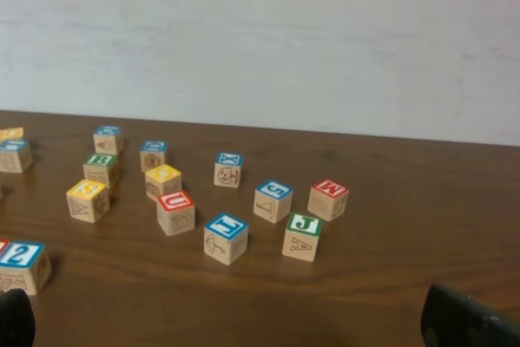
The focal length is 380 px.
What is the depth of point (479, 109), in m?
0.575
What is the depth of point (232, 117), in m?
0.618
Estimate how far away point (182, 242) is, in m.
0.372
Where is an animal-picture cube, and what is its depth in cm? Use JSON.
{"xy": [21, 264], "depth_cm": 29.3}
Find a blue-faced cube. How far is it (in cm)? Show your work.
Position in the image: (14, 157)
Edges: (13, 139), (13, 171)
Size in the image = 171 - 139 = 32 px
Physical size ≈ 4.0 cm
Distance from the camera = focal length · physical size / size in the image = 380 · 4.0 / 32 = 47.5 cm
